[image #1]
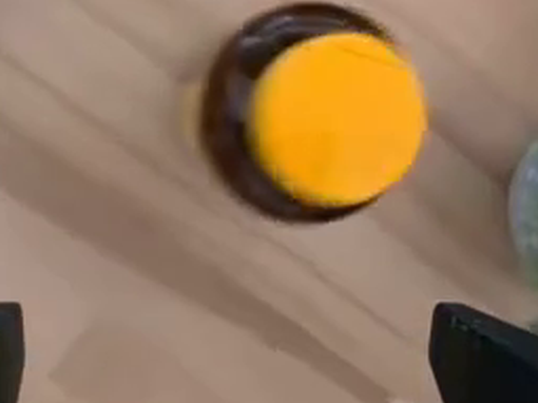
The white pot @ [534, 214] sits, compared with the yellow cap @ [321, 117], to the right in the photo.
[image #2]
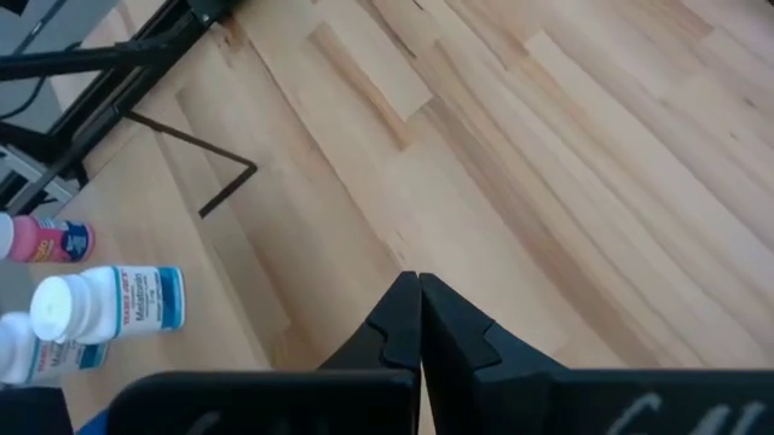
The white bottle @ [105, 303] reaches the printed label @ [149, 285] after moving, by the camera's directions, 1.0 cm right, 0.7 cm up and 3.0 cm forward.
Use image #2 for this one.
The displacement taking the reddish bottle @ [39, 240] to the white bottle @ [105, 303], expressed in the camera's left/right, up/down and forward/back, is 9.9 cm right, 3.7 cm down and 6.3 cm back.
